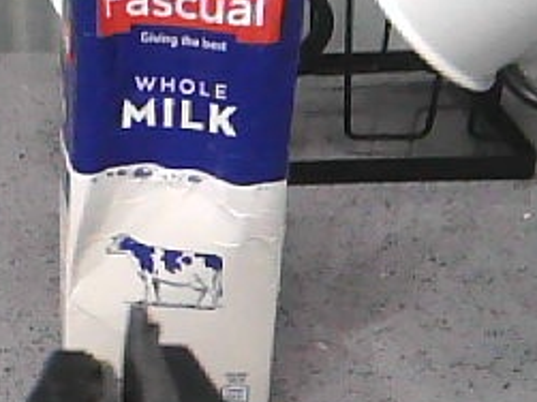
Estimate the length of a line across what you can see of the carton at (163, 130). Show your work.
Physical size ~ 7.0 cm
Edges: (63, 130), (287, 130)
Apparent size = 287 - 63 = 224 px
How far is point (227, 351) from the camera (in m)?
0.365
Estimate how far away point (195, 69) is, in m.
0.314
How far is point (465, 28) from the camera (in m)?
0.477
